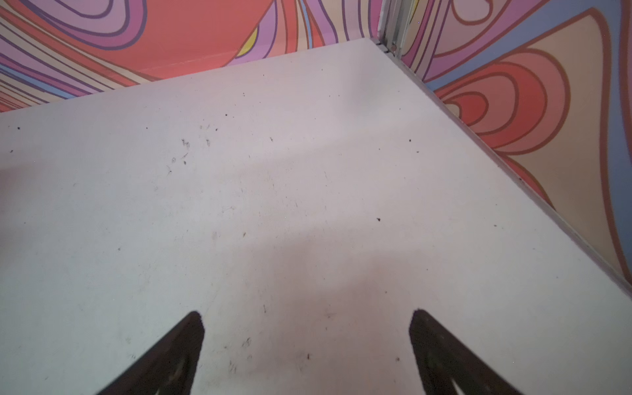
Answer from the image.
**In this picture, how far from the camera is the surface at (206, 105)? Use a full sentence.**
The image puts the surface at (206, 105) at a depth of 11.9 in.

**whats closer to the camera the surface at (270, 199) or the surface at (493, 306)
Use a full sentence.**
Of the surface at (270, 199) and the surface at (493, 306), the lower depth value goes to the surface at (493, 306).

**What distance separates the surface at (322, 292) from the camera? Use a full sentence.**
From where the picture was taken, the surface at (322, 292) is about 6.4 in away.

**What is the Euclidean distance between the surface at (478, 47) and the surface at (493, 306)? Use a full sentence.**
As the crow flies, the surface at (478, 47) to the surface at (493, 306) is 11.1 in.

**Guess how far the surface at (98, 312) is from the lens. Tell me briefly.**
The surface at (98, 312) sits 6.5 in from the camera.

